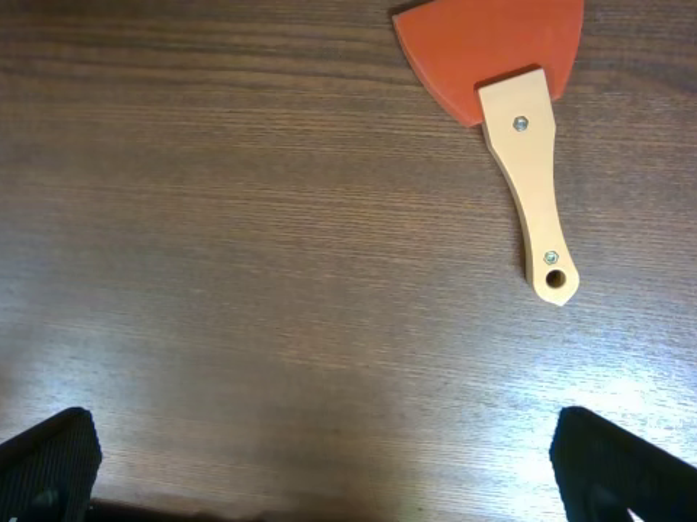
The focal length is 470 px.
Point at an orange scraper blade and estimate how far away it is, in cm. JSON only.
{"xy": [475, 42], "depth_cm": 25.3}
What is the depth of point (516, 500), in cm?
31.4
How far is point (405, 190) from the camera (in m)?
0.284
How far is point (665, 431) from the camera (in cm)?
28.9
